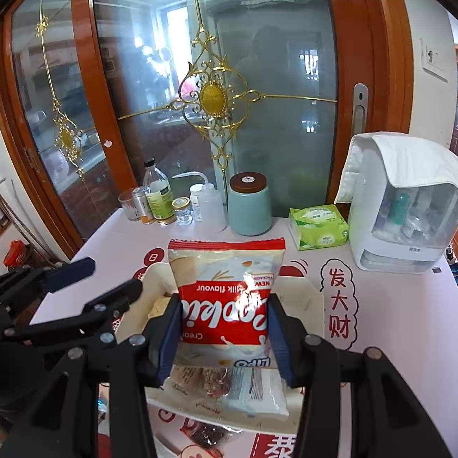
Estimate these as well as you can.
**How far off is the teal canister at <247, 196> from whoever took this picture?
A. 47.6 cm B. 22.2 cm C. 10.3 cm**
A.

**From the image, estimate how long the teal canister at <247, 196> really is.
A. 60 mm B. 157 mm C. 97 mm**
B.

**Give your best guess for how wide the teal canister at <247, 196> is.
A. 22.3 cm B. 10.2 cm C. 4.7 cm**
B.

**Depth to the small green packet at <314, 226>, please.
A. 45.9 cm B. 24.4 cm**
A.

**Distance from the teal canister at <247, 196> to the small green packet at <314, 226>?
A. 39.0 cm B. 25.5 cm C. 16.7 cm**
C.

